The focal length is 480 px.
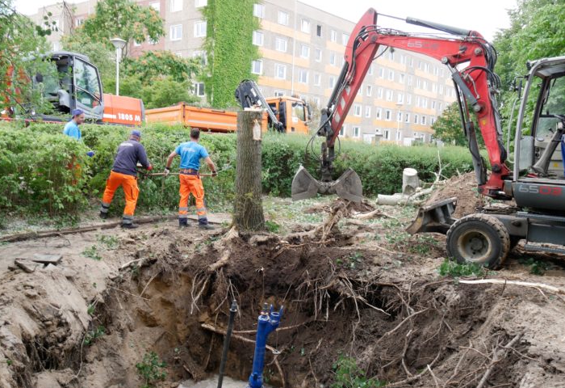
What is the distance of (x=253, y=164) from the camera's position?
26.9 feet

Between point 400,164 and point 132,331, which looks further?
point 400,164

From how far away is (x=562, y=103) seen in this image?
7.02m

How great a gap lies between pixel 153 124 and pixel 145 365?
6.81 metres

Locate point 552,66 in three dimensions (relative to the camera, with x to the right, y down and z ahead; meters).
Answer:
(3.73, -1.76, 6.63)

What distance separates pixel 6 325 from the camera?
4836 mm

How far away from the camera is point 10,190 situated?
7.58m

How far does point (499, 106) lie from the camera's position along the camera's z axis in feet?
24.8

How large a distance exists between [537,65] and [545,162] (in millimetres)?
1344

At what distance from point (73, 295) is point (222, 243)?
247 centimetres

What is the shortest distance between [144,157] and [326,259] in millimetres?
3980

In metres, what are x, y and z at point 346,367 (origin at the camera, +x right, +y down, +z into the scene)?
(0.78, 2.10, 5.83)

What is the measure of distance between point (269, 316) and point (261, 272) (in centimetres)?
169

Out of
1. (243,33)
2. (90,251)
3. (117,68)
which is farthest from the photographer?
(243,33)

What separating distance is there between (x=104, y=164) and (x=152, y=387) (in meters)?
4.56

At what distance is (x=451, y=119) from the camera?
142 feet

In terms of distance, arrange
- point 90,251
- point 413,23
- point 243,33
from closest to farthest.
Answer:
1. point 90,251
2. point 413,23
3. point 243,33

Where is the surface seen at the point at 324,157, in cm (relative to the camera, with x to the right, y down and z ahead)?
(83, -72, 946)

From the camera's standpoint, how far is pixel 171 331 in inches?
285

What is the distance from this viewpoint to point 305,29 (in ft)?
128

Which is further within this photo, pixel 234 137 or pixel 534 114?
pixel 234 137

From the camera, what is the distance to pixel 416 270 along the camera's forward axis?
21.8 ft
